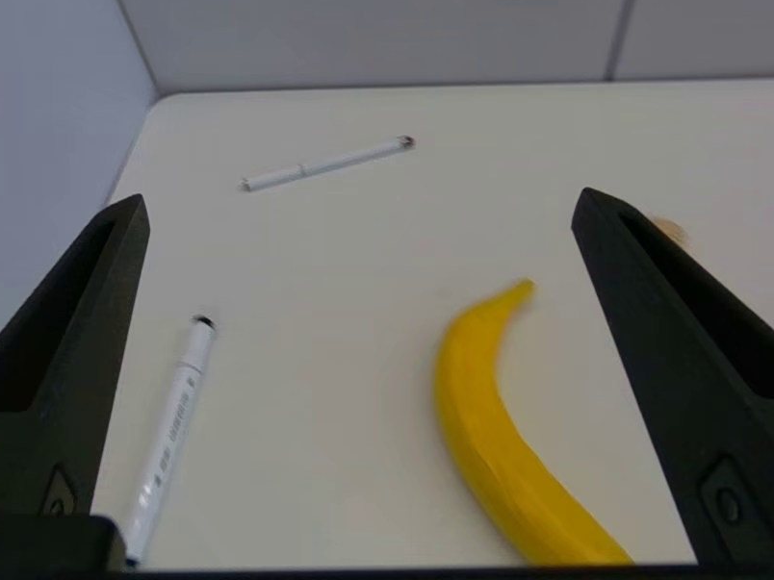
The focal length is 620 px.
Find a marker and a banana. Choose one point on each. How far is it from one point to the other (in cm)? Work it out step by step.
Marker: at (305, 169), depth ≈ 50.4 cm
Banana: at (554, 530), depth ≈ 29.0 cm
Difference in the image plane ≈ 23.0 cm
Depth difference = 50.4 − 29.0 = 21.4 cm
Straight-line distance = √(difference in the image plane² + depth difference²) = √(23.0² + 21.4²) = 31.4 cm
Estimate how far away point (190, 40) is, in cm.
55.1
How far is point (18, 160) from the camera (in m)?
0.418
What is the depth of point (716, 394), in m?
0.080
